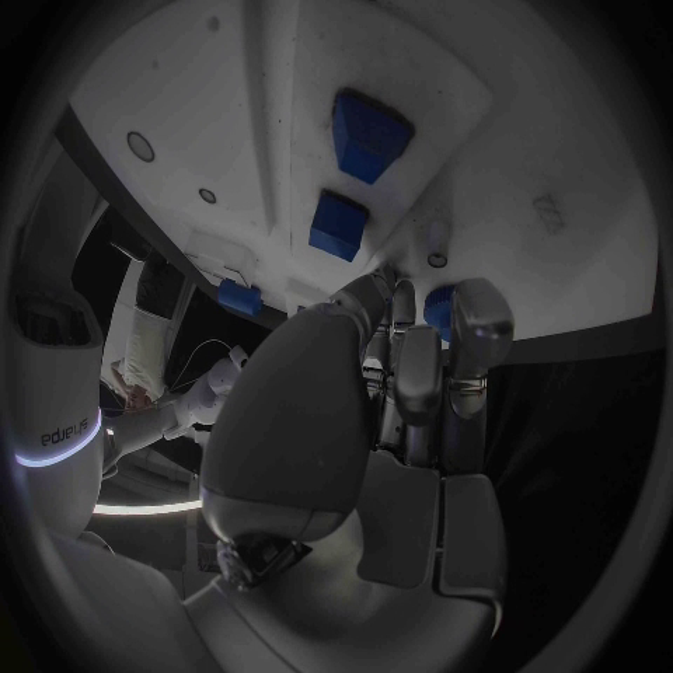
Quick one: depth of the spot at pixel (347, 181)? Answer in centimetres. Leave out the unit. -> 7
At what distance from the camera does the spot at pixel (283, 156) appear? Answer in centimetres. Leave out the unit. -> 7
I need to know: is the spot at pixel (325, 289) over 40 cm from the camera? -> nope
